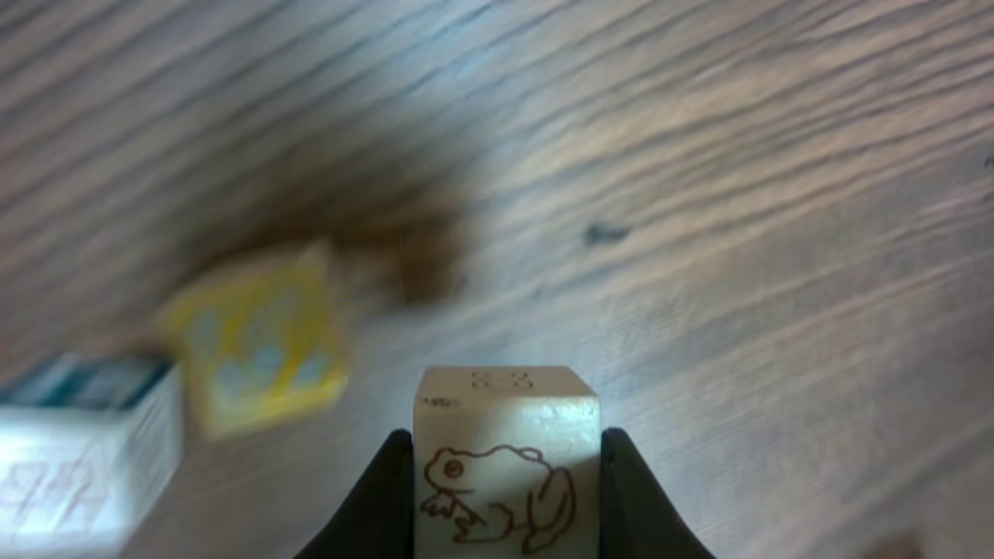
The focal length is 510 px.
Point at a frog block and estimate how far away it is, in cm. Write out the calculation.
Location: (505, 418)
Edge pixels: (415, 462), (598, 462)
Apparent span = 598 - 415 = 183 px
Real span: about 2.9 cm
Depth = focal length * real span / apparent span = 510 * 2.9 / 183 = 8.1 cm
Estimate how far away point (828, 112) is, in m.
0.147
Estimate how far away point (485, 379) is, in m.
0.091
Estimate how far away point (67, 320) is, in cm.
12.2
